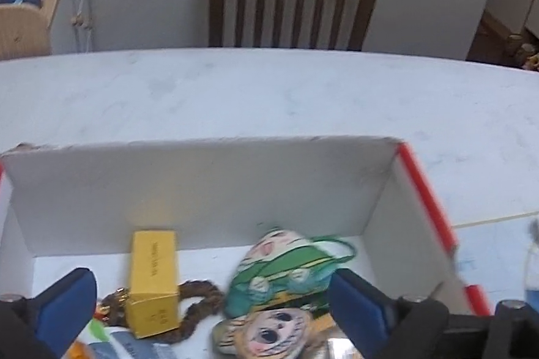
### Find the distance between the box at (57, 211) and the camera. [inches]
12.1 in

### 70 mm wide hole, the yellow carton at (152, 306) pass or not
yes

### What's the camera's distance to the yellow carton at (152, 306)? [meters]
0.268 m

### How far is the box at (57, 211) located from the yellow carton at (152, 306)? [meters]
0.098 m

